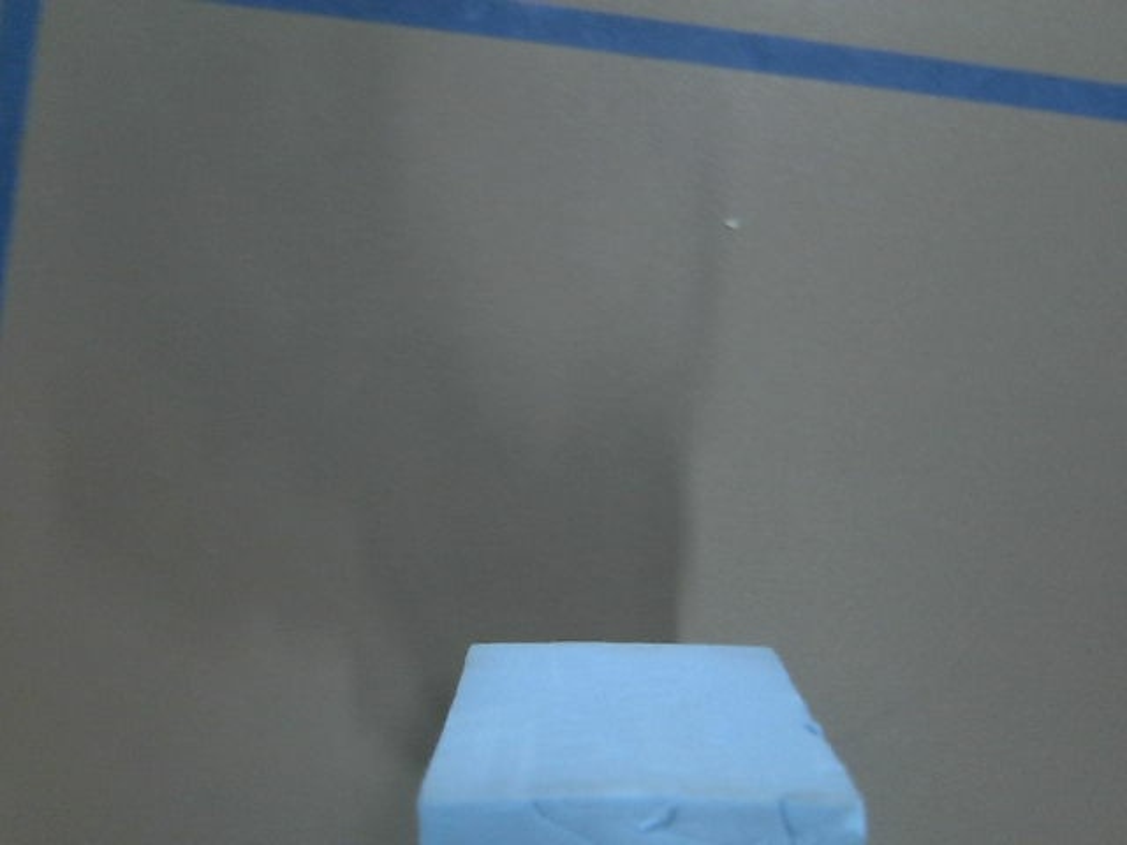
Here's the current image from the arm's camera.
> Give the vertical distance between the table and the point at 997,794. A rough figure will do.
0 inches
